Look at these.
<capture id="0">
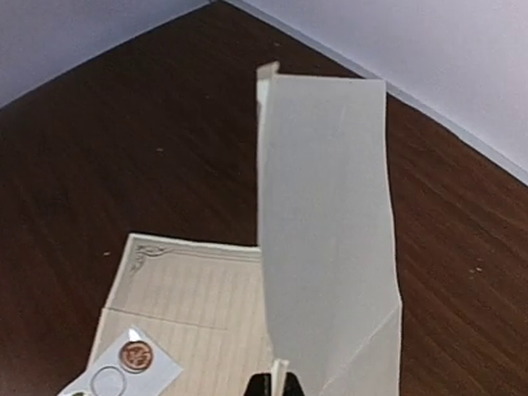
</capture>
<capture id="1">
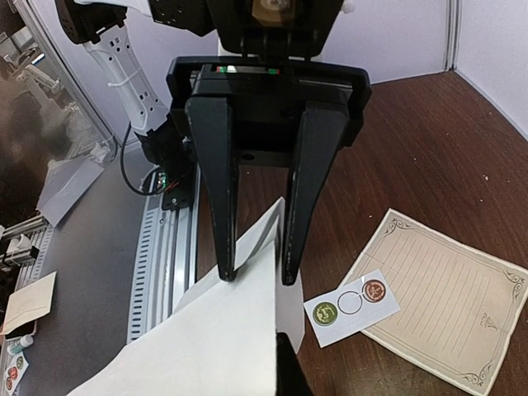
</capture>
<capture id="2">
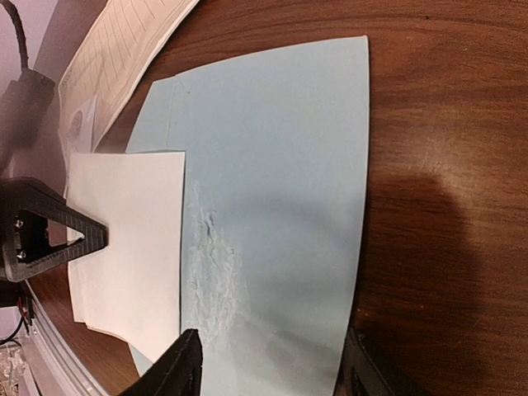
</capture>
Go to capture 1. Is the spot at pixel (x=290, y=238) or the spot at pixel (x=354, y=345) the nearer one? the spot at pixel (x=290, y=238)
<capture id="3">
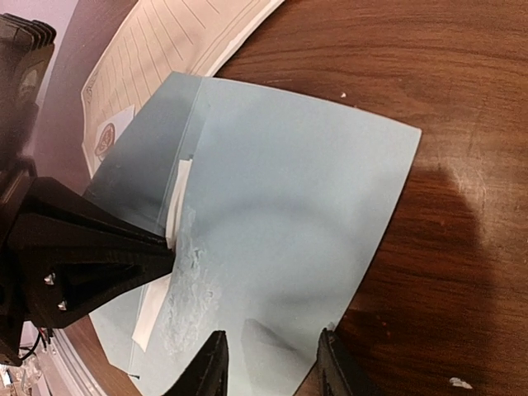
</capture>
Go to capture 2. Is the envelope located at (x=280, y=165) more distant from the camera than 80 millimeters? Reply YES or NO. YES
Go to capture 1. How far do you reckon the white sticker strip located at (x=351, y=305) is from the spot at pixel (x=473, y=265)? 189 millimeters
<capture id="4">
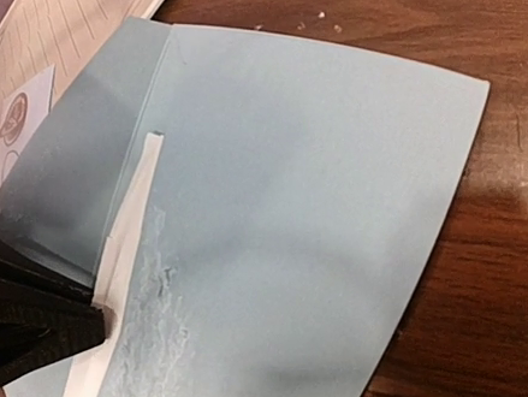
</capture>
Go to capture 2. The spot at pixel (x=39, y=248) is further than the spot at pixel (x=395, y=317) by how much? 68 millimeters
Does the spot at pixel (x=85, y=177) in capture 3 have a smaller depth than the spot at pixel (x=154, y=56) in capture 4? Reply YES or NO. NO
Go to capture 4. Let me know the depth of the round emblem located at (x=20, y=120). 202 millimeters
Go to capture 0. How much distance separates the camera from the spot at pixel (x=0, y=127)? 580 millimeters
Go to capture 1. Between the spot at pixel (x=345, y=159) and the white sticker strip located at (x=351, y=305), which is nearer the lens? the white sticker strip located at (x=351, y=305)
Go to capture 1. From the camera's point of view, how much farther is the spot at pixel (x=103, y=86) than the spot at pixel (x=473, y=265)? 285 millimeters
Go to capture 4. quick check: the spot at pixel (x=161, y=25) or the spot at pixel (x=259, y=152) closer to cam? the spot at pixel (x=259, y=152)
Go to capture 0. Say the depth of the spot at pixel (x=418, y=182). 475 millimeters
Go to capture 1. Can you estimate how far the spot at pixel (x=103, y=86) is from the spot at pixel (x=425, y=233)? 777 millimeters
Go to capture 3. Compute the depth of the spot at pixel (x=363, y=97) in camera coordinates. 92 millimeters
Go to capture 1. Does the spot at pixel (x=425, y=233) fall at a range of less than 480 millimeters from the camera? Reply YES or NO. YES
